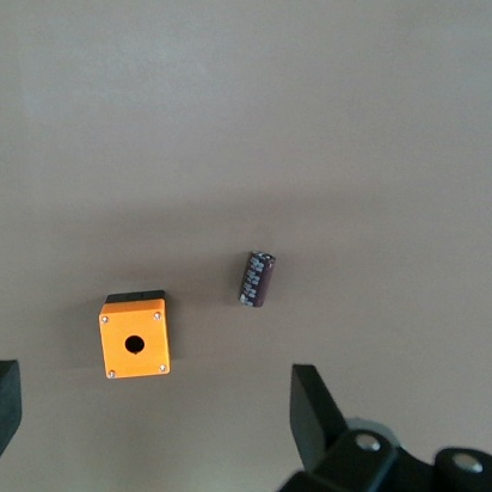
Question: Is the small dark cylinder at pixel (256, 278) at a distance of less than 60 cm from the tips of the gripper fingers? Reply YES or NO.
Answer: YES

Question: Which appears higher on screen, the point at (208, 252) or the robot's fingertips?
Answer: the point at (208, 252)

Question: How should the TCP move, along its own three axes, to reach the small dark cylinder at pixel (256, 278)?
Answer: right 9.2 cm, down 6.9 cm and forward 37.5 cm

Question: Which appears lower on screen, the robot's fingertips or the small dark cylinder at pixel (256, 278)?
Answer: the robot's fingertips

